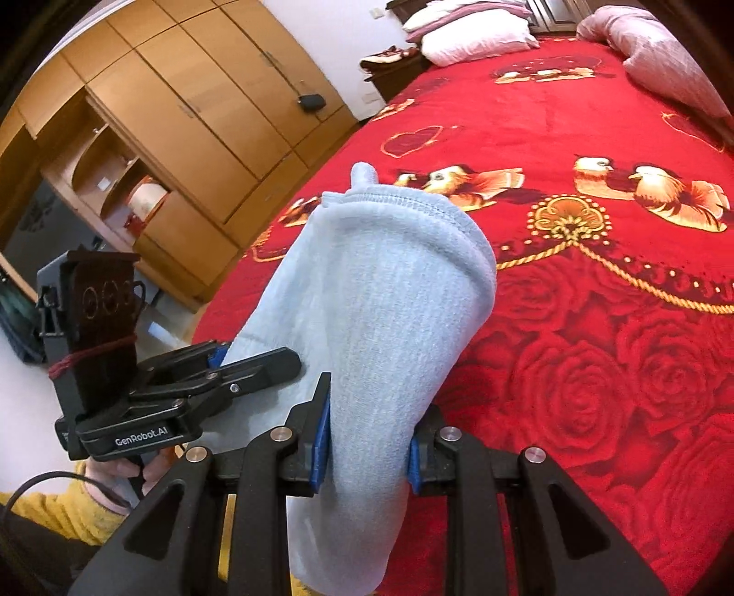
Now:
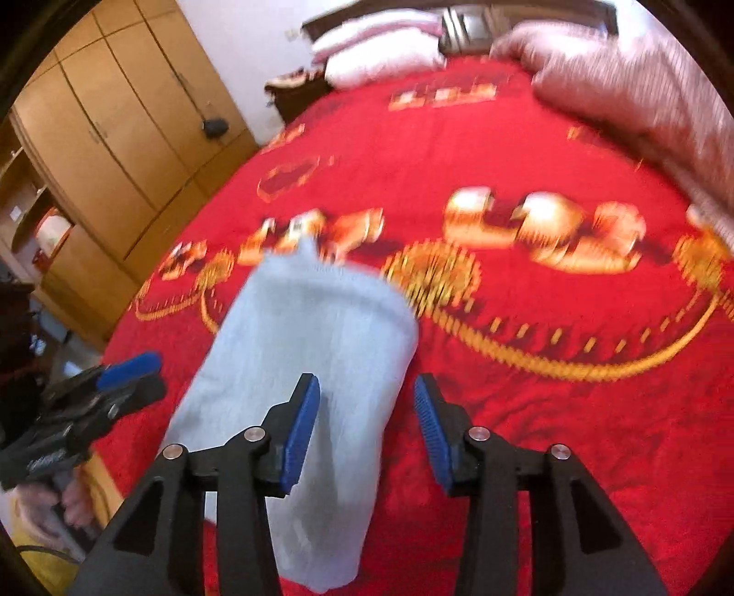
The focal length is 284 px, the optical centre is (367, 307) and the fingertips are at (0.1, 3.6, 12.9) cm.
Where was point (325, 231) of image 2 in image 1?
[469, 181]
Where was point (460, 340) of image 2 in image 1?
[604, 268]
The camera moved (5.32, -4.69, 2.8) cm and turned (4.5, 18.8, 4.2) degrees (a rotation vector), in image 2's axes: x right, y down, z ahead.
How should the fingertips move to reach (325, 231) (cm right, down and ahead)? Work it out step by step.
In image 1: (469, 181)
Lens distortion: too large to triangulate
Estimated depth ≈ 30.7 cm
Right of the camera ≈ -4.7 cm
Down from the camera ≈ -8.6 cm
Offset = (right, down, depth) - fingertips = (-4.7, -8.6, 30.7) - (0.1, 3.6, 12.9) = (-4.8, -12.2, 17.8) cm
If I closed now, would that point be between the fingertips? no
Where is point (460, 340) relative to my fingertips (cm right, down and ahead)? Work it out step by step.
In image 1: (604, 268)
Lens distortion: too large to triangulate
Estimated depth ≈ 17.9 cm
Right of the camera ≈ 6.1 cm
Down from the camera ≈ 2.2 cm
Offset = (right, down, depth) - fingertips = (6.1, 2.2, 17.9) - (0.1, 3.6, 12.9) = (6.0, -1.4, 5.0) cm
If I closed now, would that point be between the fingertips? no
